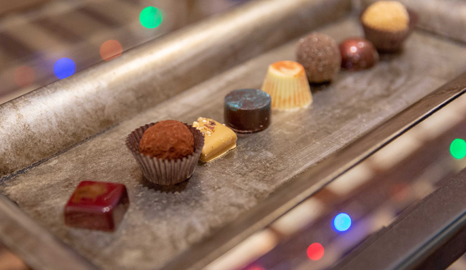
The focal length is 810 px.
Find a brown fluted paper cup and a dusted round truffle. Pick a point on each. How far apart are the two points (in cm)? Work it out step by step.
Brown fluted paper cup: at (165, 165), depth ≈ 41.3 cm
Dusted round truffle: at (167, 141), depth ≈ 40.9 cm
Offset in the image plane ≈ 1.3 cm
Depth offset = 41.3 - 40.9 = 0.4 cm
Total distance = sqrt(offset in the image plane^2 + depth offset^2) = sqrt(1.3^2 + 0.4^2) = 1.4 cm
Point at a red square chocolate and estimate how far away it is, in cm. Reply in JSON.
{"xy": [96, 205], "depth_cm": 39.0}
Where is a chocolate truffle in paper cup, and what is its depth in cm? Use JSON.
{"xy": [166, 151], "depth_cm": 41.0}
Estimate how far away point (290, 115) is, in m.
0.494
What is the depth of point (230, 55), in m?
0.544
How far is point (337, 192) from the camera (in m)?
0.456
